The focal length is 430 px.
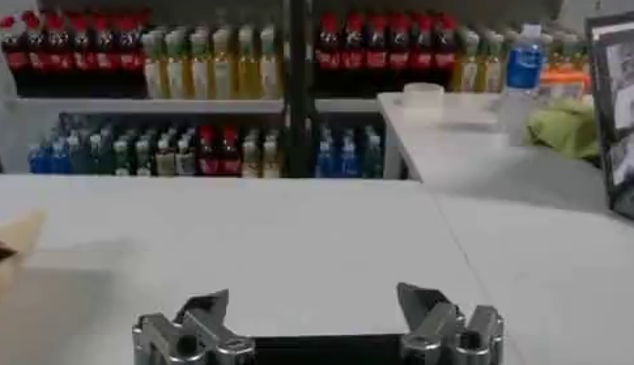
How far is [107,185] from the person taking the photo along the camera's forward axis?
0.644 m

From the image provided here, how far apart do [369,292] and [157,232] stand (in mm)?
270

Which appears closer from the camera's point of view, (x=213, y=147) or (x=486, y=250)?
(x=486, y=250)

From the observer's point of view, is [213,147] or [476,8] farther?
[476,8]

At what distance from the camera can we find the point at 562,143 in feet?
2.647

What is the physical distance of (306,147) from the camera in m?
1.357

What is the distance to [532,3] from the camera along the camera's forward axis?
1.604m

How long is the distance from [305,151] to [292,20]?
38.1 centimetres

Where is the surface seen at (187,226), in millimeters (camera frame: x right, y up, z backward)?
(-164, -56, -540)

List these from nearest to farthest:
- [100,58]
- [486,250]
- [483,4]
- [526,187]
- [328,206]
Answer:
[486,250] < [328,206] < [526,187] < [100,58] < [483,4]

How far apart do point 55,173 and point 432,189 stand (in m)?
1.322

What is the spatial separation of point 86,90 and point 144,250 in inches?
43.10

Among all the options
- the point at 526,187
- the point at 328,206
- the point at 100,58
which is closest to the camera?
the point at 328,206

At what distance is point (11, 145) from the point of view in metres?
1.577

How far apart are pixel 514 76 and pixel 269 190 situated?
0.558 m

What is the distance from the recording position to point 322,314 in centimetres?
40.0

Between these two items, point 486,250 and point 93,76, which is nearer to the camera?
point 486,250

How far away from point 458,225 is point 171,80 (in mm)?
1084

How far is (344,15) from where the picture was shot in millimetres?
1526

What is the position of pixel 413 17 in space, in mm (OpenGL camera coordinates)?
(308, 523, -1418)

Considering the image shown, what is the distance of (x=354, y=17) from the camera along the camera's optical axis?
1359 millimetres

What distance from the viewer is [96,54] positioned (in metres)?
1.323

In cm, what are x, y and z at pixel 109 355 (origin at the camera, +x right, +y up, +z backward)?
(-17.4, -14.4, -34.7)
